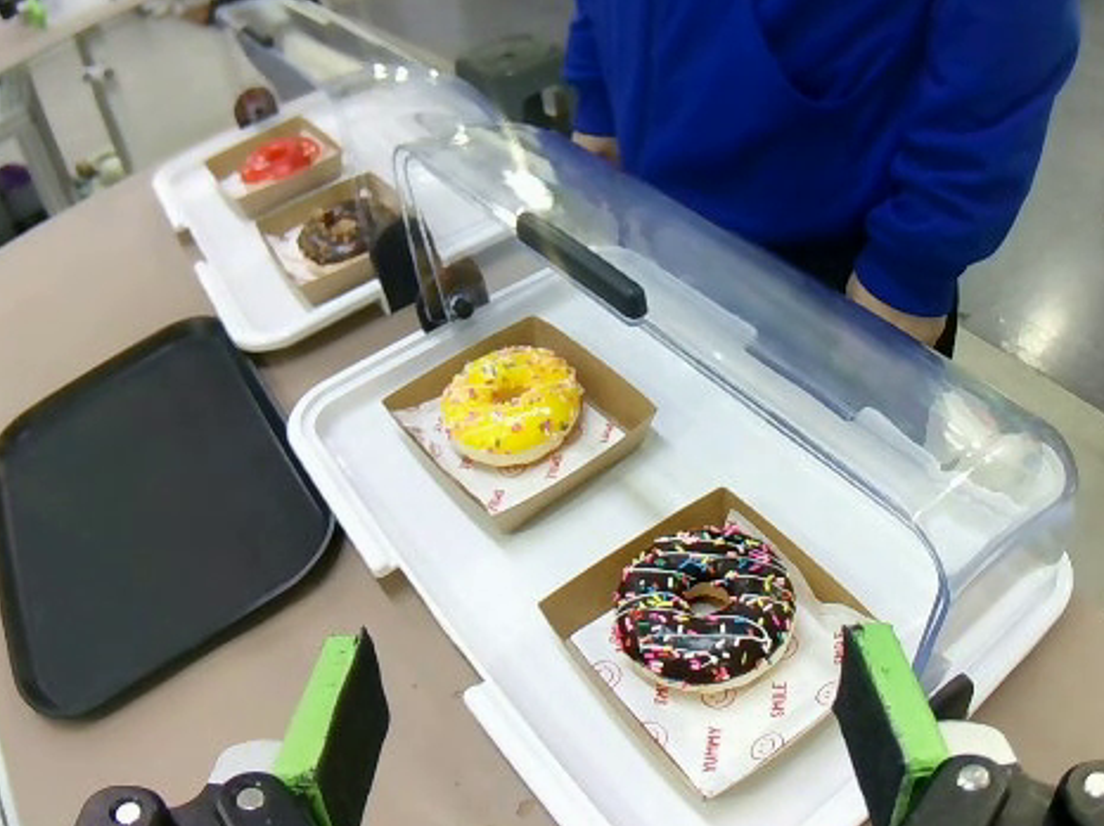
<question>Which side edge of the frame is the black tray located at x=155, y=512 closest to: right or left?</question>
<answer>left</answer>
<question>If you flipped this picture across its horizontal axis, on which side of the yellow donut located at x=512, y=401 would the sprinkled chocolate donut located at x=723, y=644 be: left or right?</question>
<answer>right</answer>
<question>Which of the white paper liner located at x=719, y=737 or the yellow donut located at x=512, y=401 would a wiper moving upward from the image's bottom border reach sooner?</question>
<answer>the white paper liner</answer>
